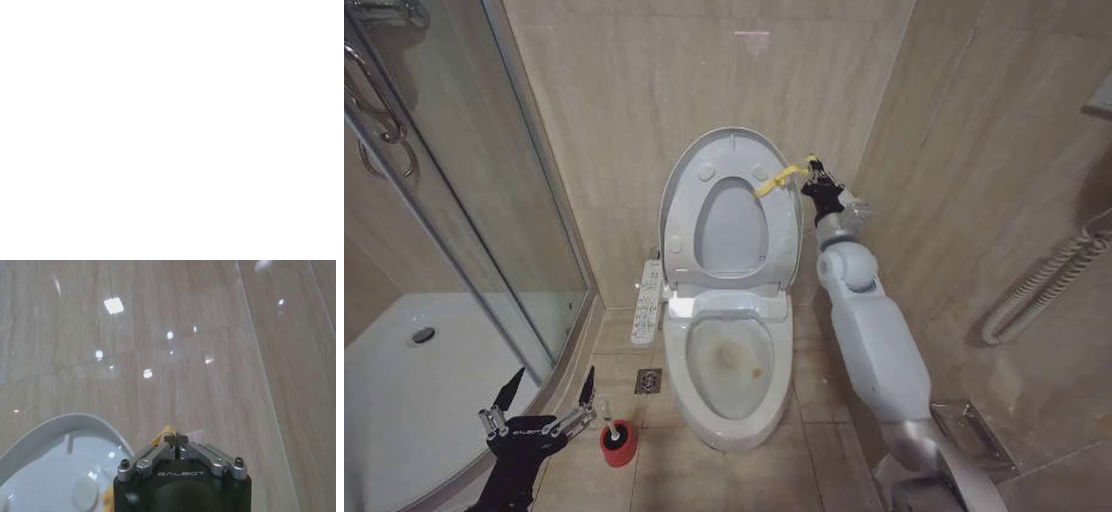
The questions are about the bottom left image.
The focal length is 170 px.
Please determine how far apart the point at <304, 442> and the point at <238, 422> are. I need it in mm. ~168 mm
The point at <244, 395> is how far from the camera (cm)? ~55 cm
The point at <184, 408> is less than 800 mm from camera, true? yes
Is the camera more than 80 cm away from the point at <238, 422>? no
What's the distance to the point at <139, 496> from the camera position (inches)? ~4 in
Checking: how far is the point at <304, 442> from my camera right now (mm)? ~415 mm
